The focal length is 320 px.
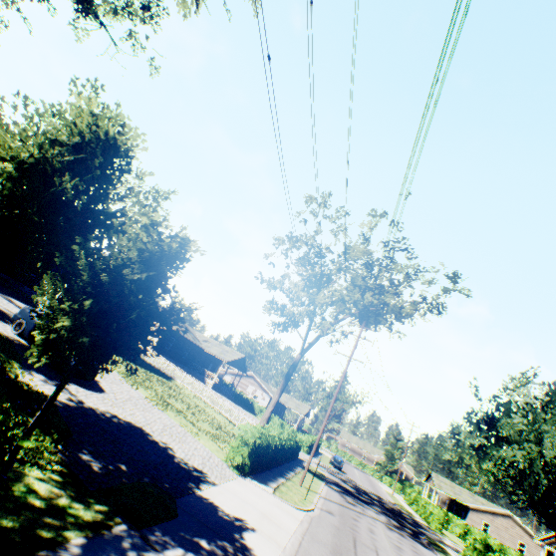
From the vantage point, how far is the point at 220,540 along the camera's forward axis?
8637 millimetres

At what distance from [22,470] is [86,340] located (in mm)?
3021

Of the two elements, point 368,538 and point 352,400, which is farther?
point 352,400

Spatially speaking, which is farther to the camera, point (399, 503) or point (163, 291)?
point (399, 503)

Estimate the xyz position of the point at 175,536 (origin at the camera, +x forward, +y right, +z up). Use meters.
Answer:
(7.66, -2.39, -6.02)

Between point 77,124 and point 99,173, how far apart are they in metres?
1.58

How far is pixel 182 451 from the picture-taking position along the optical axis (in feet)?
45.6

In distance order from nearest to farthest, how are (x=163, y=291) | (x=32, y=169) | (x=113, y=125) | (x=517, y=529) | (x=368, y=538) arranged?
1. (x=163, y=291)
2. (x=32, y=169)
3. (x=113, y=125)
4. (x=368, y=538)
5. (x=517, y=529)

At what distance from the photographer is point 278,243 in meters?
27.4

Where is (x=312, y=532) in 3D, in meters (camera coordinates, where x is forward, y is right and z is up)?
(13.56, 1.39, -10.37)

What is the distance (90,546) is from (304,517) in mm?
11992

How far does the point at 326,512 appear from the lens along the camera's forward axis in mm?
18469

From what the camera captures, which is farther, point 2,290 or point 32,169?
point 2,290

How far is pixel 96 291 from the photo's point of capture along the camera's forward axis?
23.2 feet

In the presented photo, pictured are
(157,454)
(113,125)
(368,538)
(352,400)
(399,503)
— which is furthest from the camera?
(352,400)

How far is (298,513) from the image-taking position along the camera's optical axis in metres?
15.1

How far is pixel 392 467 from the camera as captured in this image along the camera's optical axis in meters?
75.9

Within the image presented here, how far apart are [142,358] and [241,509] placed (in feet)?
88.4

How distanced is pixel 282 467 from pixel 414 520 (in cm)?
2371

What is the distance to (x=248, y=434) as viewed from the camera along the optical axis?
54.1ft

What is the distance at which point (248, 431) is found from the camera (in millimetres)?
16653

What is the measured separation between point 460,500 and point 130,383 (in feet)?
205

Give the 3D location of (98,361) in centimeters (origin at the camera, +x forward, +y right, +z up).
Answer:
(753, -426, -195)
